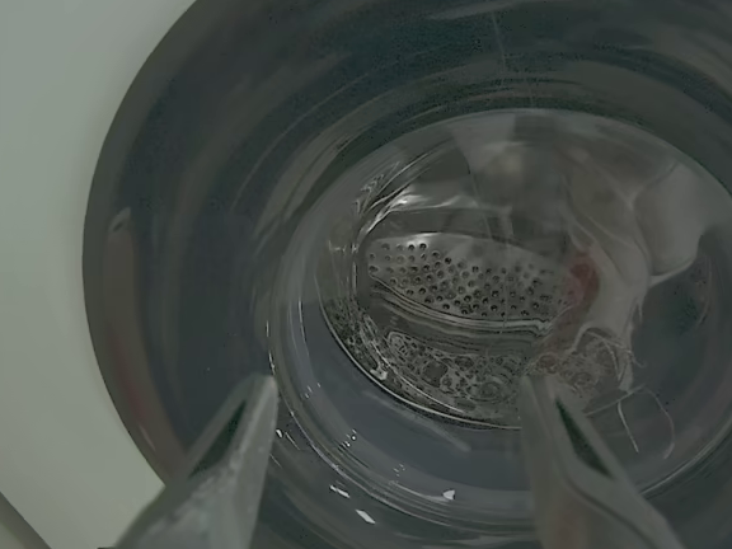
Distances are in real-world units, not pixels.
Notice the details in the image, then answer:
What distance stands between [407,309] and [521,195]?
11.1 cm

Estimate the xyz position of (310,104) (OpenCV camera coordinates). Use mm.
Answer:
(-26, -81, 319)

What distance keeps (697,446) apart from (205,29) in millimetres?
380

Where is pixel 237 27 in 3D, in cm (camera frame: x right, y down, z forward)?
(-5.8, -11.0, 30.2)

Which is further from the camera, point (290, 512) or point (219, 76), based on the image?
point (290, 512)

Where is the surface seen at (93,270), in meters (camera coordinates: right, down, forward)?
(-0.159, -0.002, 0.375)

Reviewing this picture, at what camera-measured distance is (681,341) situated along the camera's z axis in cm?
38.0

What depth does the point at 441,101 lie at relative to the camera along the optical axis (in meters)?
0.317

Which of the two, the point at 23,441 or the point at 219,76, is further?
the point at 23,441

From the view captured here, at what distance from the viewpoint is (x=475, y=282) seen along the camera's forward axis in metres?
0.406

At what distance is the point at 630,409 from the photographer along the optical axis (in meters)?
0.412

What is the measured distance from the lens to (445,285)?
1.350 feet

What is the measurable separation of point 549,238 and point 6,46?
0.317 metres

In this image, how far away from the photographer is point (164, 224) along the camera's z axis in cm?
35.6

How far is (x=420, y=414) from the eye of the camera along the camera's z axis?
1.516 feet

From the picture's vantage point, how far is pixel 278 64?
0.308 m

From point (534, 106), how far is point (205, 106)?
0.525ft

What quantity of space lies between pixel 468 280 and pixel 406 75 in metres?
0.147

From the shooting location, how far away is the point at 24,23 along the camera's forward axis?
344 mm

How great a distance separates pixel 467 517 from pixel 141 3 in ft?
1.277
